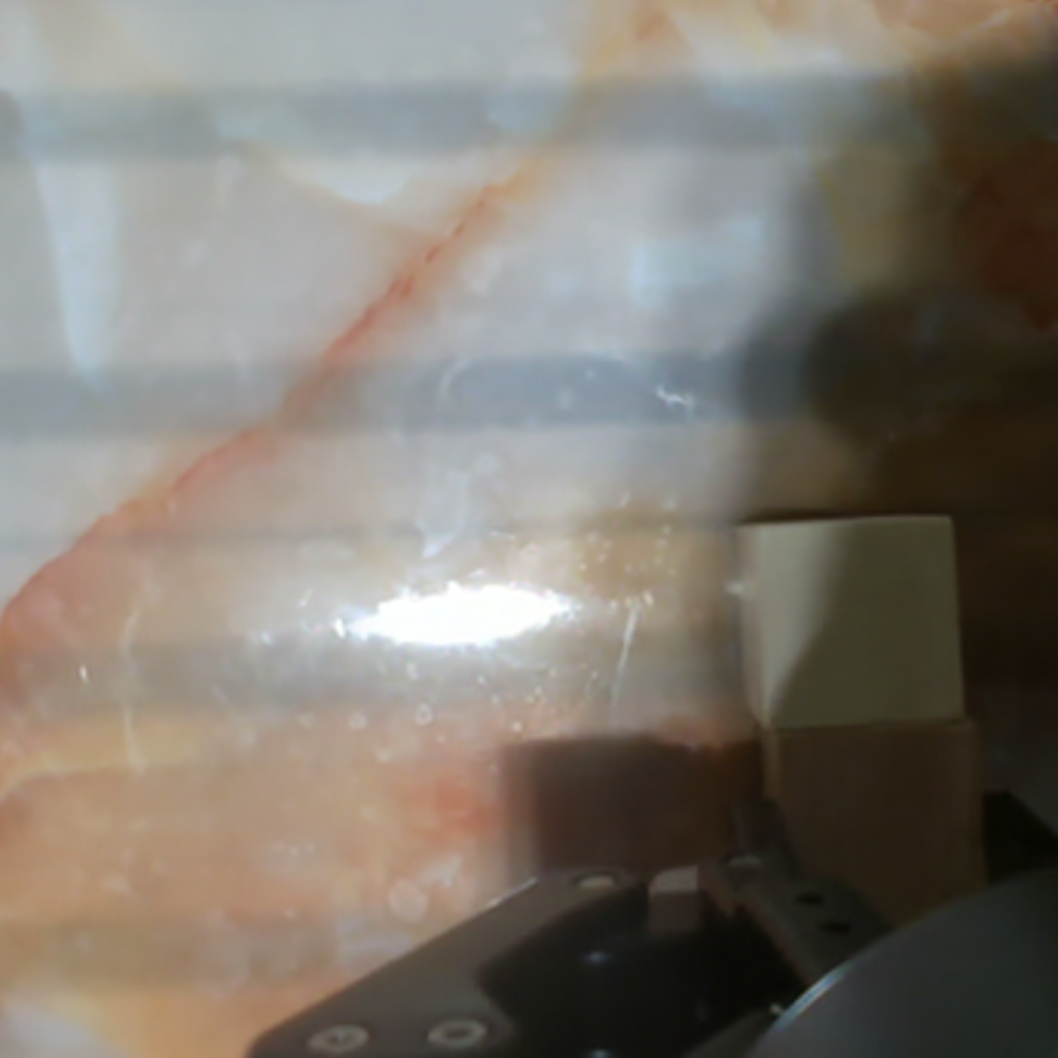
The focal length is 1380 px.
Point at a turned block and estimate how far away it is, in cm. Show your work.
Location: (873, 784)
Edge pixels: (786, 829), (978, 817)
Size in the image = √((978 − 786)² + (829 − 817)²) = 192 px
True size ≈ 2.6 cm
Distance = focal length × true size ÷ size in the image = 1380 × 2.6 ÷ 192 = 18.7 cm
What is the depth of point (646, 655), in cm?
22.9
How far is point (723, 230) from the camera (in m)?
0.229
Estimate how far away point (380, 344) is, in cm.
22.8
